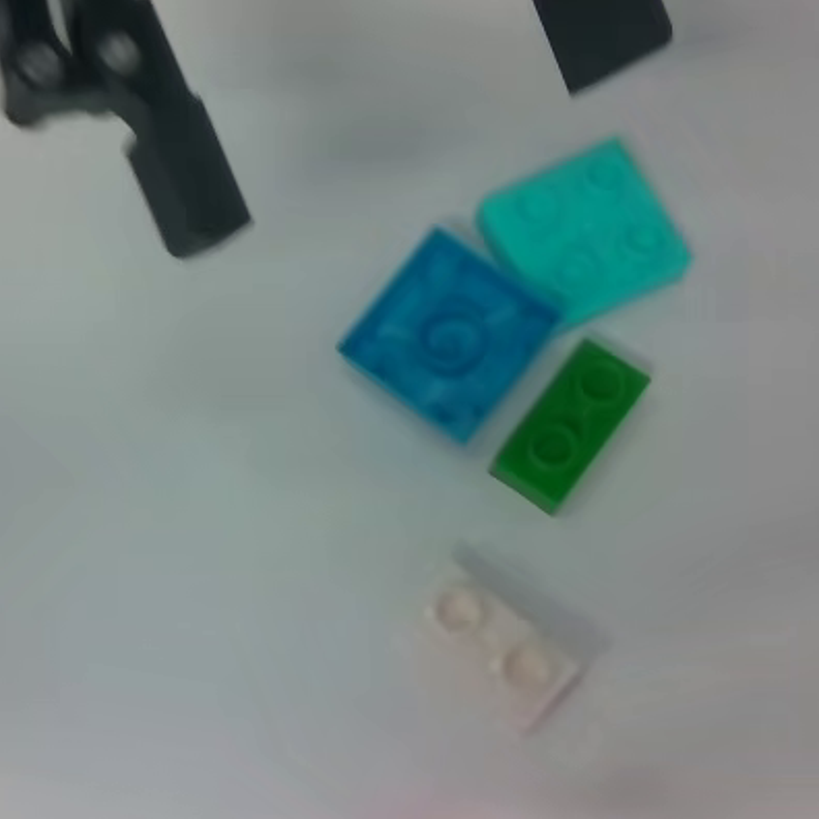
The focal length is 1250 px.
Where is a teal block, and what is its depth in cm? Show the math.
Location: (584, 232)
Opposite edges: (513, 270), (660, 202)
Apparent size = √((660 - 513)² + (270 - 202)²) = 162 px
True size ≈ 3.3 cm
Distance = focal length × true size / apparent size = 1250 × 3.3 / 162 = 25.5 cm
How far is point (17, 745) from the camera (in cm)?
24.5
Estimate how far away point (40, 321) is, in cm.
26.7
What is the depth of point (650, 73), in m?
0.270
